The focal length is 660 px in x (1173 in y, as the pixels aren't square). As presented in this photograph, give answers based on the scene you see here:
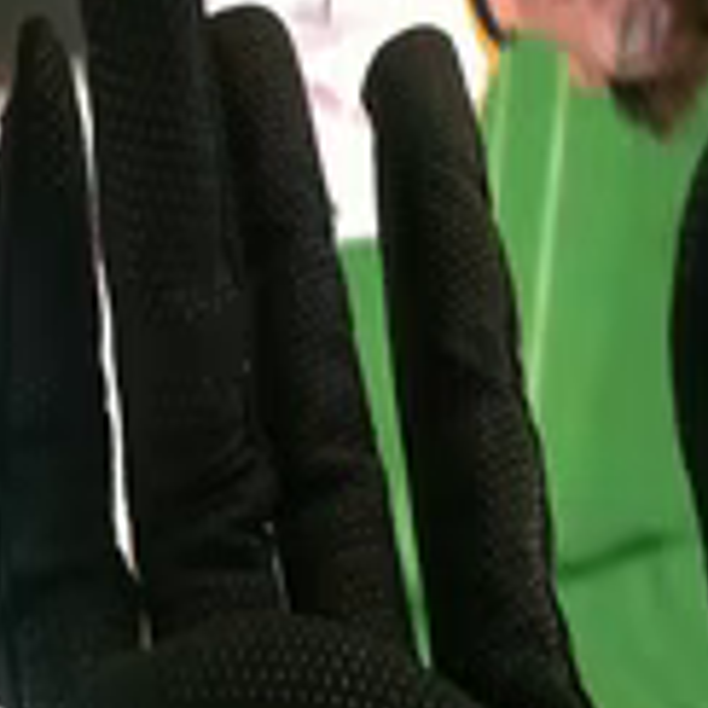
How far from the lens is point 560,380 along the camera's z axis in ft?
4.411

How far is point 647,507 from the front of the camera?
1352 mm

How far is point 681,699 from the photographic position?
1.351 m

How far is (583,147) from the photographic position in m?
1.305

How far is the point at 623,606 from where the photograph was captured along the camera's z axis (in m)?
1.362

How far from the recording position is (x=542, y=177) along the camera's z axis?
1.313 metres

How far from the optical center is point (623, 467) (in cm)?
135.1

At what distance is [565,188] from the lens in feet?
4.307
